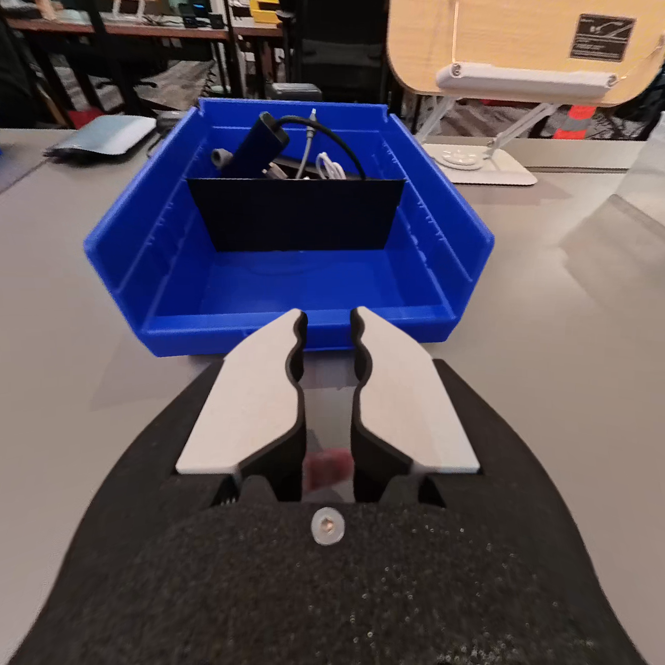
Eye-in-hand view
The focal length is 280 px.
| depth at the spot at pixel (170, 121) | 18.8 inches. |
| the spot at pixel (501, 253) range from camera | 12.8 inches. |
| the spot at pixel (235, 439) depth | 2.7 inches. |
